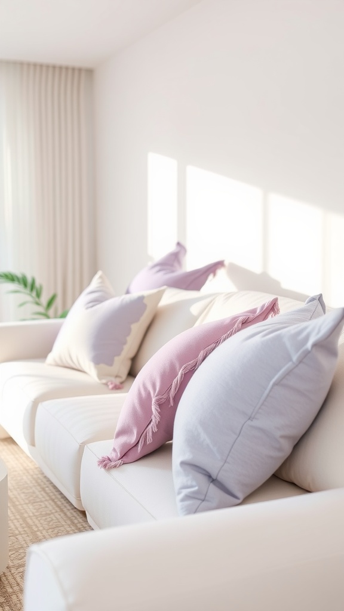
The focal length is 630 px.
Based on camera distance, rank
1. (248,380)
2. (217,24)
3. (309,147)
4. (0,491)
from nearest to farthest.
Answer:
(248,380) < (0,491) < (309,147) < (217,24)

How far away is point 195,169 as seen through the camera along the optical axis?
358 centimetres

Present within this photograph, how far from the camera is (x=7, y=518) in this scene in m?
1.88

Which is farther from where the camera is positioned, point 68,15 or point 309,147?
point 68,15

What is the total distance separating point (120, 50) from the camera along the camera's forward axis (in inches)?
173

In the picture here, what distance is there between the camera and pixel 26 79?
480cm

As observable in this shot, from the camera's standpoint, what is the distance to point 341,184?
2.49 metres

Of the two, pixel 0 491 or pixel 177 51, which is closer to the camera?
pixel 0 491

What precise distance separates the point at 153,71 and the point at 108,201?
3.88 ft

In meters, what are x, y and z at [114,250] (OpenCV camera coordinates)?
(-0.44, -0.42, 4.82)

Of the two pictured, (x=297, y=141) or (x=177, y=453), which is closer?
(x=177, y=453)

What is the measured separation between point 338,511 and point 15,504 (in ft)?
5.46

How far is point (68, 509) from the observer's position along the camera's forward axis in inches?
95.0

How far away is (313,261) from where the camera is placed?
270cm

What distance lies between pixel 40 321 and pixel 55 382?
85 centimetres

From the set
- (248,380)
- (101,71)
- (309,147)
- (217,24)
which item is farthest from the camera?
(101,71)

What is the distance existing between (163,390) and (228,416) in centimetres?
37

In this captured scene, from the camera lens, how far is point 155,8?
138 inches

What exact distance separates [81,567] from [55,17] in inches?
137

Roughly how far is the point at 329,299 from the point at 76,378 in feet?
3.86

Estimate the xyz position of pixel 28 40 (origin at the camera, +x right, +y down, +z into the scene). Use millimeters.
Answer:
(-945, -1746, 4137)

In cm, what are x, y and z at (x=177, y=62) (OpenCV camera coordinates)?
(3, -143, 369)

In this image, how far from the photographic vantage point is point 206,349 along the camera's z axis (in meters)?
1.69
